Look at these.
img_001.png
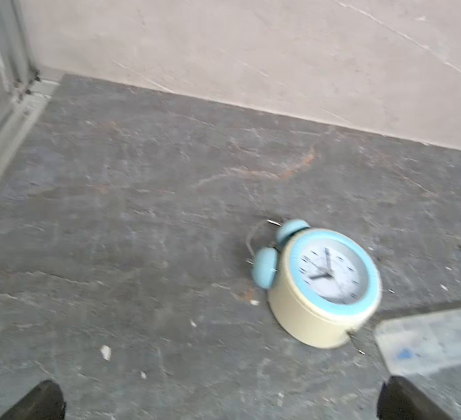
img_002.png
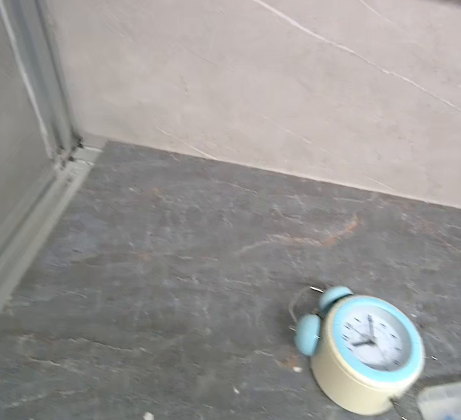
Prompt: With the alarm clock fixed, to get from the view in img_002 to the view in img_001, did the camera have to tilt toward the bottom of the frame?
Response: Yes

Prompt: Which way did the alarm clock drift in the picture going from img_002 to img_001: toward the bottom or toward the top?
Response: Toward the top

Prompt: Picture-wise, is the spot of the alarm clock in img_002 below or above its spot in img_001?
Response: Below

